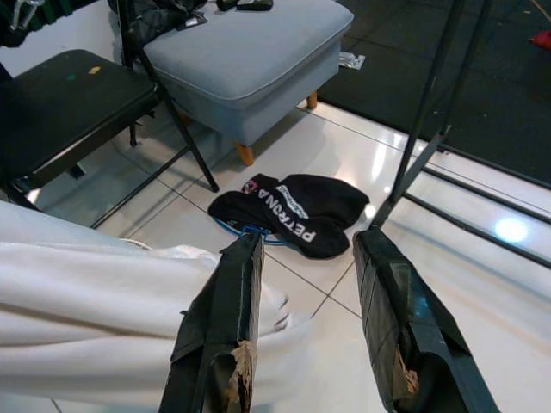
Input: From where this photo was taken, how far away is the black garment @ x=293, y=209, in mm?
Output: 919 mm.
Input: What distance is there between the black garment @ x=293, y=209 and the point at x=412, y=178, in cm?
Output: 30.7 cm.
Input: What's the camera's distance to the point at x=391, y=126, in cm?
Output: 112.3 cm.
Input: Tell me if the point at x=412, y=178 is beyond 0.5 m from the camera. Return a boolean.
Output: True
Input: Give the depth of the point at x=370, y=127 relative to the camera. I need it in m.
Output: 1.134 m.
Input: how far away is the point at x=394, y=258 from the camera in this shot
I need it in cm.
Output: 8.0 cm.
